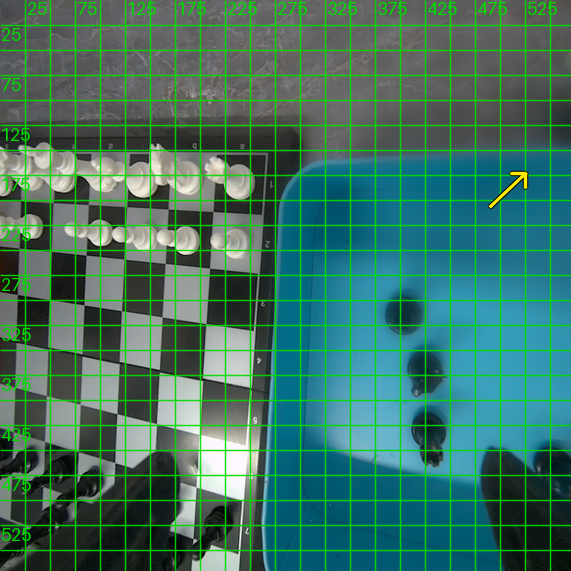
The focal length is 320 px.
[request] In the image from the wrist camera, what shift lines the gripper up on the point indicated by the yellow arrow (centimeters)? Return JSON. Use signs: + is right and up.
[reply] {"right_cm": 8.4, "up_cm": 6.6}
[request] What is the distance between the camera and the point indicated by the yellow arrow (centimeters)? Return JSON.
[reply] {"value_cm": 13.4}
